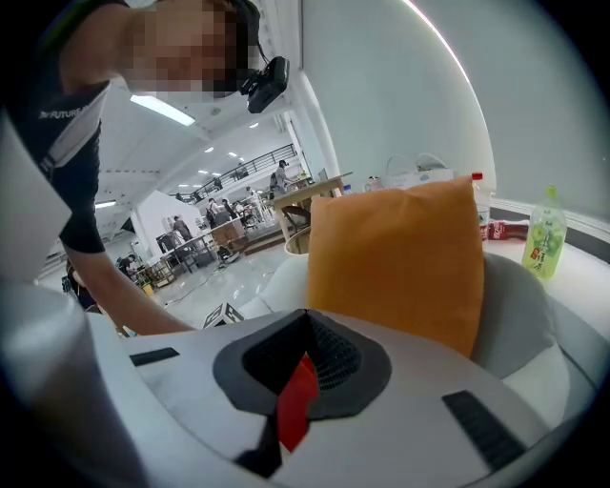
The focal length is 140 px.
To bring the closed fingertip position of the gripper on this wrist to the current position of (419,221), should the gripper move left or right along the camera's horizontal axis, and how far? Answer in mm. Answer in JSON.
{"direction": "right", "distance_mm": 202}

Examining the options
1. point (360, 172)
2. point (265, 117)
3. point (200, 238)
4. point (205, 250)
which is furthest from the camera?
point (205, 250)

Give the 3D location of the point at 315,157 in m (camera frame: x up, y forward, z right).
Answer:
(1.452, 2.368, 0.161)

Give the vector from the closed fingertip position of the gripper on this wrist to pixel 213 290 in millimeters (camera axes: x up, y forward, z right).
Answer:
(-670, 1654, -1316)

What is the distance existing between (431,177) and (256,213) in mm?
4209

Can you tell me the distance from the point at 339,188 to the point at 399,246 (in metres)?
1.06

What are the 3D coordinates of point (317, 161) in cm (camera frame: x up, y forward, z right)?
(137.3, 236.6, 19.4)

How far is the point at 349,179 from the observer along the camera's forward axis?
5.647ft

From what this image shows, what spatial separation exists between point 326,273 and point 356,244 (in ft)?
0.27

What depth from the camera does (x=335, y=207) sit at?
0.31 metres

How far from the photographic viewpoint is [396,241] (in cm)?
22.5

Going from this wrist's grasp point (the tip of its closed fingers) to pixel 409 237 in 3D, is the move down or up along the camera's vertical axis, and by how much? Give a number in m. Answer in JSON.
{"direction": "up", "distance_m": 0.055}

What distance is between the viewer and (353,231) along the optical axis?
0.875 ft

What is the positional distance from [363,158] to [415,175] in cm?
73.3

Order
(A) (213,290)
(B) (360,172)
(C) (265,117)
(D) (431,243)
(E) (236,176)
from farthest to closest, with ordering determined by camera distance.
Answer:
(E) (236,176) > (C) (265,117) > (A) (213,290) > (B) (360,172) > (D) (431,243)

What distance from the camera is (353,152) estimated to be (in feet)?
4.37

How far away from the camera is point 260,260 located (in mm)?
2201

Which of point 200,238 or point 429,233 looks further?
point 200,238

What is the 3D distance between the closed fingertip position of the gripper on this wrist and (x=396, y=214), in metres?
0.23

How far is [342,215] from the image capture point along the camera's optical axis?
287 millimetres

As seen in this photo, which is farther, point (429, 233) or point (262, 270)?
point (262, 270)

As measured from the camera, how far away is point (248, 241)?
3111 mm

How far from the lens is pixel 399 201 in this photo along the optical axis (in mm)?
238

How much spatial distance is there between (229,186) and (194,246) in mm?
2251

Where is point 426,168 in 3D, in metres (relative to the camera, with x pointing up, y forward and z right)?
(0.382, 0.598, 0.644)

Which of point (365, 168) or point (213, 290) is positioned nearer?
point (365, 168)

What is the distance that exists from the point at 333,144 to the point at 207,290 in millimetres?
2742
